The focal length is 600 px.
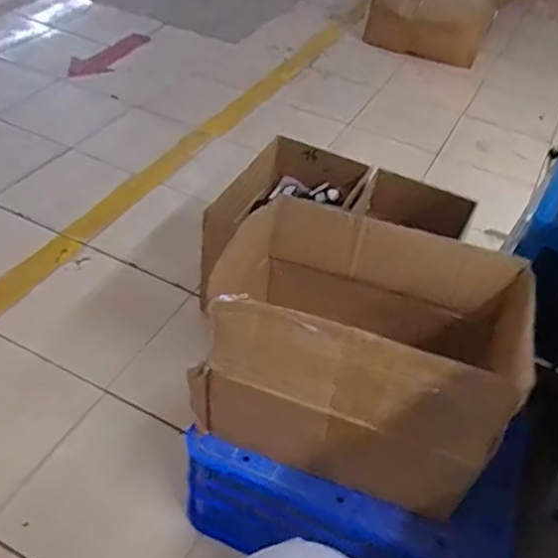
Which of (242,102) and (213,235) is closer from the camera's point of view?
(213,235)

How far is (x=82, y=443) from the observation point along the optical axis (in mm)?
1307

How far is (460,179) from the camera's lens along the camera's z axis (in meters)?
2.187

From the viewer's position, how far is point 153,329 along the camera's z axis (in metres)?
1.581

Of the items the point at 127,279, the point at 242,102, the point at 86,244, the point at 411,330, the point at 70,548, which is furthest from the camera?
the point at 242,102

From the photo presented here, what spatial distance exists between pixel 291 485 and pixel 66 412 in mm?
666

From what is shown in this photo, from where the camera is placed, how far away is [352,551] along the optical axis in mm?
1059

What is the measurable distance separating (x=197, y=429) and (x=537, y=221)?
0.681 m

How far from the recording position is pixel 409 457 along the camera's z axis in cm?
93.0

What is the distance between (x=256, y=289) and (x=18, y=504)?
2.332ft

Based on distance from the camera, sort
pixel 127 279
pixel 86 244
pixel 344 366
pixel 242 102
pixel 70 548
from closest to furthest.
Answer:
pixel 344 366, pixel 70 548, pixel 127 279, pixel 86 244, pixel 242 102

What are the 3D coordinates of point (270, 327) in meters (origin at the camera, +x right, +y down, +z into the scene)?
(-0.012, 0.070, 0.868)

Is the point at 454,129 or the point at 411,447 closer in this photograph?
the point at 411,447

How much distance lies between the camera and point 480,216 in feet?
6.714

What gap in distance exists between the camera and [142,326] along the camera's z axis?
5.151 ft

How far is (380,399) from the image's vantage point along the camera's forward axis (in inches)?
34.74

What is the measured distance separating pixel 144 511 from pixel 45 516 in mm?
206

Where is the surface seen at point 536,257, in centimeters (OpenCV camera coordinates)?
(43.2, -3.6, 101.0)

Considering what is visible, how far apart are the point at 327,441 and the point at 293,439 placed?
0.062 meters

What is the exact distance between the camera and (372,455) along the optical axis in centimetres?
95.2

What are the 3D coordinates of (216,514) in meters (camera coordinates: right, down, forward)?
(-0.119, 0.452, 1.147)

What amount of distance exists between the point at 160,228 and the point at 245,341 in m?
1.178

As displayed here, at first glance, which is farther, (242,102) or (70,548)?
(242,102)
